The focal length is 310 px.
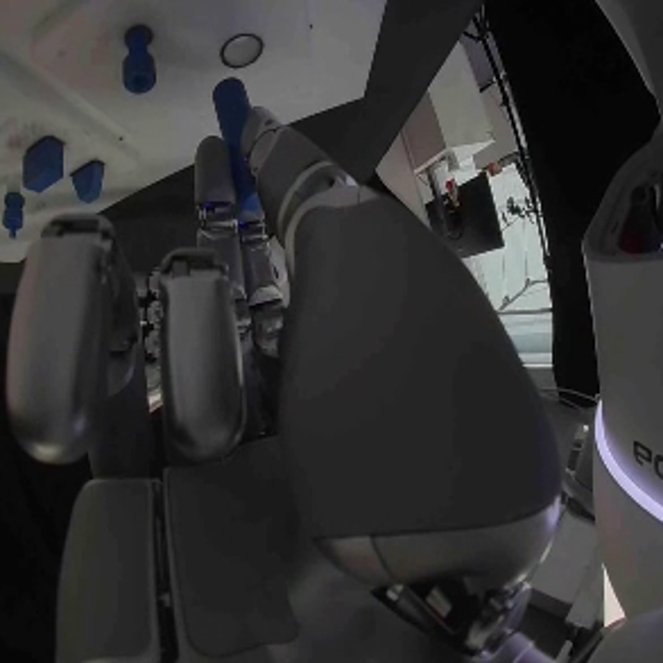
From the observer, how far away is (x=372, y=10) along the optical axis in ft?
0.417

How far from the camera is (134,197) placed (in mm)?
231

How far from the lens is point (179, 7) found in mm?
80

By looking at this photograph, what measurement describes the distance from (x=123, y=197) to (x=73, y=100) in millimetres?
138

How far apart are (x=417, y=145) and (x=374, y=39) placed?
1.617 meters

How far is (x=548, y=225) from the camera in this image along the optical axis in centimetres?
107.4

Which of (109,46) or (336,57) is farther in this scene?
(336,57)

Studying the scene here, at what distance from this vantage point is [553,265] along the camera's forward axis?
3.620 ft

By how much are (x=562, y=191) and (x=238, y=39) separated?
1.378 meters

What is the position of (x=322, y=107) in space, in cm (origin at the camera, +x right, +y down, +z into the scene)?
(-0.6, -14.2, 21.4)

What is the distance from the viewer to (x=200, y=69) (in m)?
0.118

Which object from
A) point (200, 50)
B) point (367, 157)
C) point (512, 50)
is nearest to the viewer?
point (200, 50)

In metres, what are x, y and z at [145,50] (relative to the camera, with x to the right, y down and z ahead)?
(-0.072, -0.083, 0.082)

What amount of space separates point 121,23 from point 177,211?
25.7 cm

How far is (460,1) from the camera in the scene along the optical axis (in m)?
0.138

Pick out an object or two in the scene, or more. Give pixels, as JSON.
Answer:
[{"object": "blue peg", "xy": [231, 123]}]

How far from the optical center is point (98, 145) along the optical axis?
134mm

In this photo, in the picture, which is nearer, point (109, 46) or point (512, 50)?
point (109, 46)
